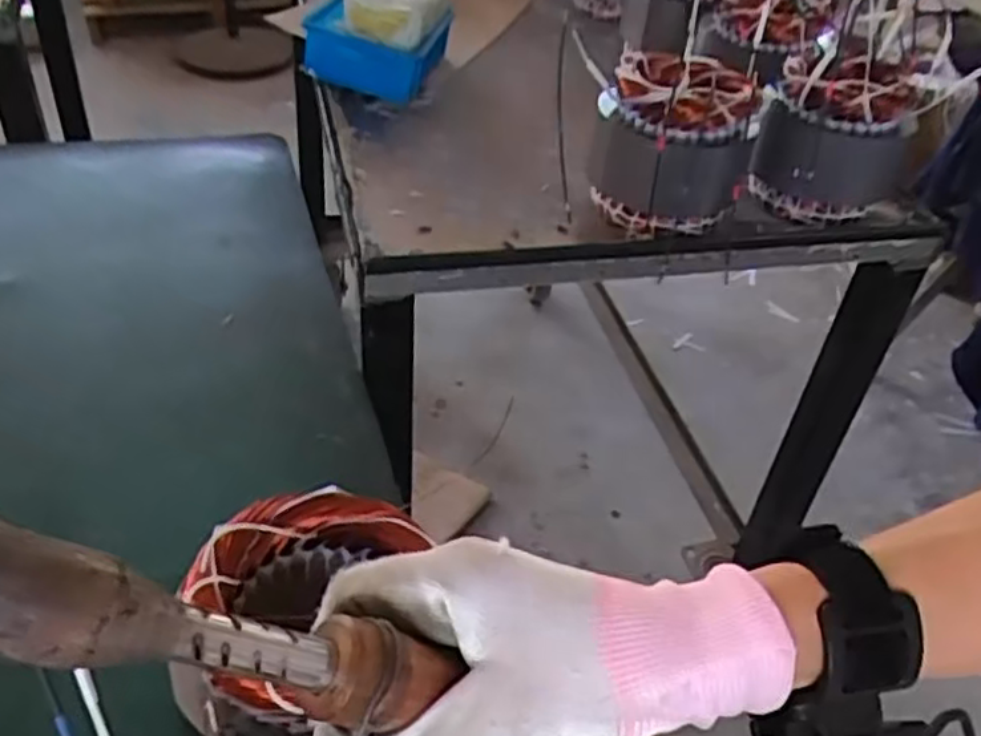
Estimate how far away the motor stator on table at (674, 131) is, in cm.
83.7
